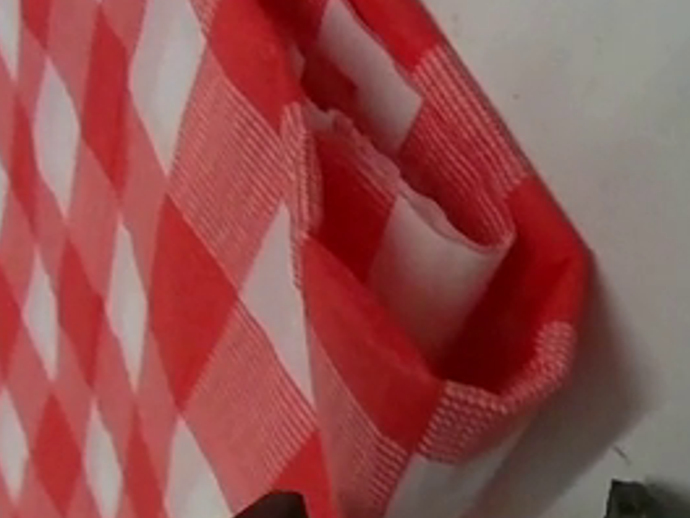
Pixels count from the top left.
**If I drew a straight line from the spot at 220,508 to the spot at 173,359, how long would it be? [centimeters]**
3.1 cm

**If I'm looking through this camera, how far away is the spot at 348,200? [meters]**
0.161 m

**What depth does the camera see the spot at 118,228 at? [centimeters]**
23.9 cm

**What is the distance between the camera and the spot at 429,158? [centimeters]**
16.5 cm

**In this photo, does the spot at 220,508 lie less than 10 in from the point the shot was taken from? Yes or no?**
yes

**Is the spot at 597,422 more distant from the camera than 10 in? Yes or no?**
no

